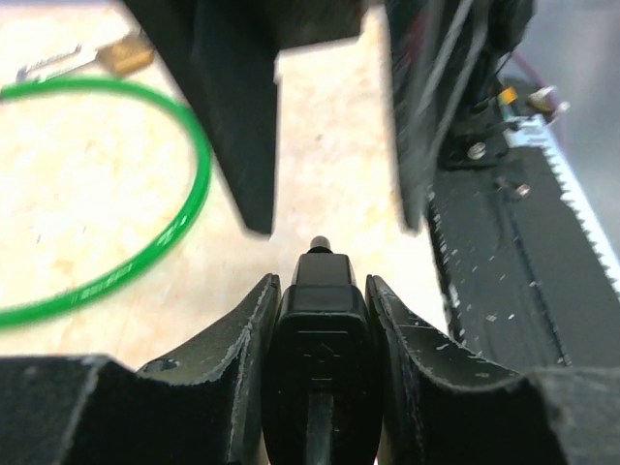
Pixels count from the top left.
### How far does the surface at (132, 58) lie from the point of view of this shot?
Approx. 471 mm

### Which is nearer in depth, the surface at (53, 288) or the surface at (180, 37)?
The surface at (180, 37)

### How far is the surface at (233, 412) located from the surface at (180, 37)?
Approx. 103 mm

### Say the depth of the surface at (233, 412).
Approx. 76 mm

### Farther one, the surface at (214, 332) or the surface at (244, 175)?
The surface at (244, 175)

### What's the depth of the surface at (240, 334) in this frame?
Approx. 93 mm

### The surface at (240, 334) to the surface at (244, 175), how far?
Approx. 67 mm

